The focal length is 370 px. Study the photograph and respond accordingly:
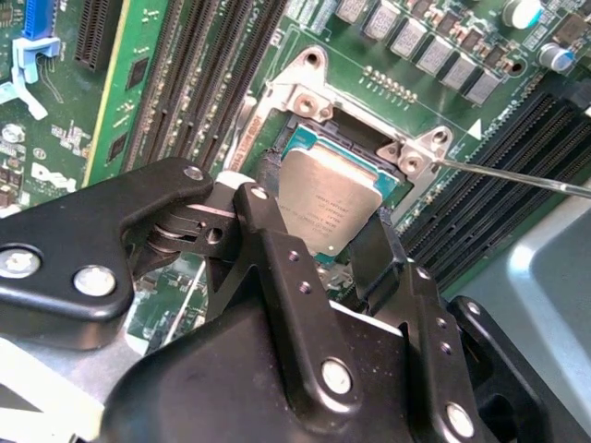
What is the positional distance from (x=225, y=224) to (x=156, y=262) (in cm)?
2.1

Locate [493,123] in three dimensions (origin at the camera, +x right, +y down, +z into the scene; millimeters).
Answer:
(74, -36, 135)

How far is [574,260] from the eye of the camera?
14.3 centimetres

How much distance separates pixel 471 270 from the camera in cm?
17.6

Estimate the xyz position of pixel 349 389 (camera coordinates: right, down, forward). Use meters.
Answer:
(0.009, 0.028, 0.060)

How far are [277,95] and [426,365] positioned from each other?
99 mm

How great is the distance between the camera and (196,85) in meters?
0.129

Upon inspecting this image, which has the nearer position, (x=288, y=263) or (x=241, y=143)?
(x=288, y=263)

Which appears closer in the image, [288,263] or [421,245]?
[288,263]

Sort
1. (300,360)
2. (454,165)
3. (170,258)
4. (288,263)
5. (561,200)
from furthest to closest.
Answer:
(561,200) → (454,165) → (170,258) → (288,263) → (300,360)

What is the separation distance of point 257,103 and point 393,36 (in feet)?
0.169

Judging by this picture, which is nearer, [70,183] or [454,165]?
[454,165]

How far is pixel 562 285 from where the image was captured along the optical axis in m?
0.143

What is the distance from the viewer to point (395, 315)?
0.105 m

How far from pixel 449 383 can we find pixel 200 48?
12.1 cm

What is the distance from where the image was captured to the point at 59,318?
0.178 ft

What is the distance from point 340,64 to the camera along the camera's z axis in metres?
0.126

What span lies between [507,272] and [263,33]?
5.67 inches

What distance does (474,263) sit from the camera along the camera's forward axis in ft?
0.554

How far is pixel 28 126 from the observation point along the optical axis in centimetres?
14.6

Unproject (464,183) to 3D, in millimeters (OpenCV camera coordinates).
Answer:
(67, -14, 144)

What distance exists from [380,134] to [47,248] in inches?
4.50

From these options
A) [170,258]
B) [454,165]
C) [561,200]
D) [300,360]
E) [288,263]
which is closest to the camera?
[300,360]
